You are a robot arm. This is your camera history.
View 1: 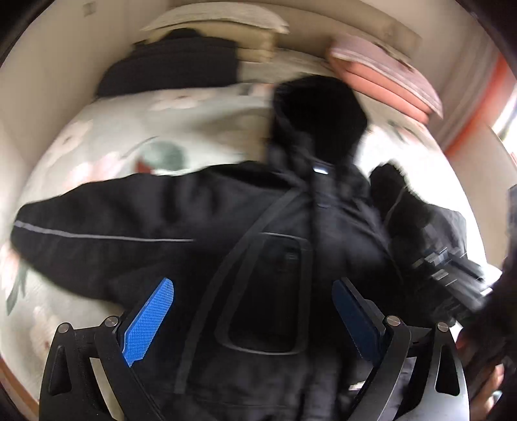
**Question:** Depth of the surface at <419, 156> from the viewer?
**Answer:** The camera sees the surface at <419, 156> at a depth of 571 mm.

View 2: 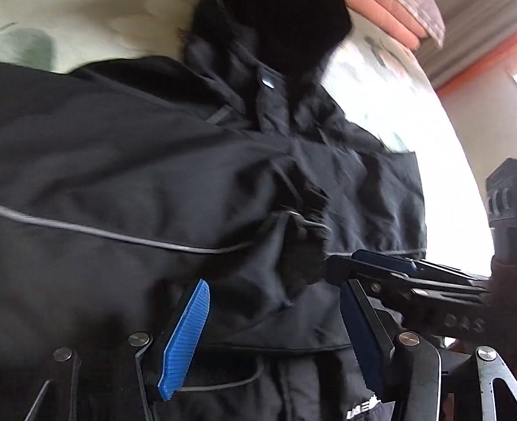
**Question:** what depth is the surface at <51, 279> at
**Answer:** Relative to the camera, the surface at <51, 279> sits at a depth of 119 mm.

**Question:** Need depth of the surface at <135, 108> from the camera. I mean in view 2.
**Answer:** Relative to the camera, the surface at <135, 108> sits at a depth of 183 mm.

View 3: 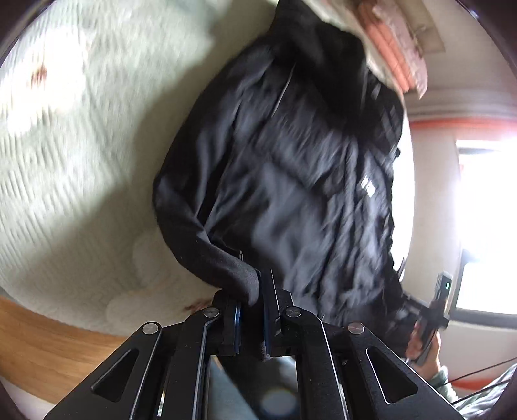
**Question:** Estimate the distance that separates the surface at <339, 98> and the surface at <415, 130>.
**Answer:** Straight-line distance, the surface at <339, 98> to the surface at <415, 130>: 1951 mm.

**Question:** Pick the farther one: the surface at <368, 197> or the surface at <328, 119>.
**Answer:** Of the pair the surface at <368, 197> and the surface at <328, 119>, the one farther out is the surface at <368, 197>.

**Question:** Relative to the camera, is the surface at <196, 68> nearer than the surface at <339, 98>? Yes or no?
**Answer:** Yes.

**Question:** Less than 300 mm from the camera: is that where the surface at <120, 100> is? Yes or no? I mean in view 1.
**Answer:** No.

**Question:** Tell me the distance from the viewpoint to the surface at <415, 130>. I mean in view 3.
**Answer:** From the lens, the surface at <415, 130> is about 1339 mm away.

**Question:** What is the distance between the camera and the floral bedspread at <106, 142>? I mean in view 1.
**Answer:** The camera is separated from the floral bedspread at <106, 142> by 371 mm.

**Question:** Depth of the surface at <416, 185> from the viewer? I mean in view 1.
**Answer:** The estimated depth of the surface at <416, 185> from the camera is 467 mm.

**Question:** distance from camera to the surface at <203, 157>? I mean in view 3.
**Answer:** The image puts the surface at <203, 157> at a depth of 162 mm.

